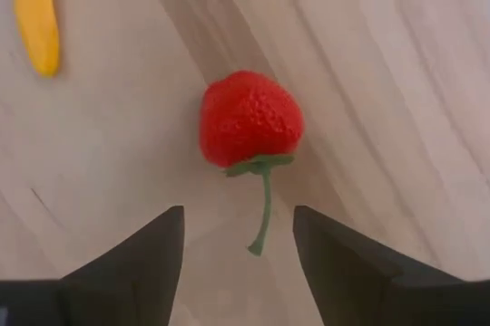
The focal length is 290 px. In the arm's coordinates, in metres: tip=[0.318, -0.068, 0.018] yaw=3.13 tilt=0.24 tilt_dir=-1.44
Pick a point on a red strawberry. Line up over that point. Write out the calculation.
Red strawberry: pixel (251, 119)
Where the gripper would land: (239, 195)
Offset right in the picture ≈ 0.002 m
Offset up in the picture ≈ 0.036 m
Picture right, in the arm's axes = (cos(yaw), sin(yaw)) = (cos(3.13), sin(3.13)) = (-1.000, 0.012)
Picture up, in the arm's axes = (-sin(yaw), cos(yaw)) = (-0.012, -1.000)
Move = offset right * picture right + offset up * picture up = 0.002 * (-1.000, 0.012) + 0.036 * (-0.012, -1.000) = (-0.002, -0.036) m
Target = tip + move = (0.318, -0.068) + (-0.002, -0.036) = (0.316, -0.104) m
Distance to move = sqrt((-0.002)^2 + (-0.036)^2) = 0.036 m
Lined up before moving (within 0.02 m)? 0.036 >= 0.02, so no
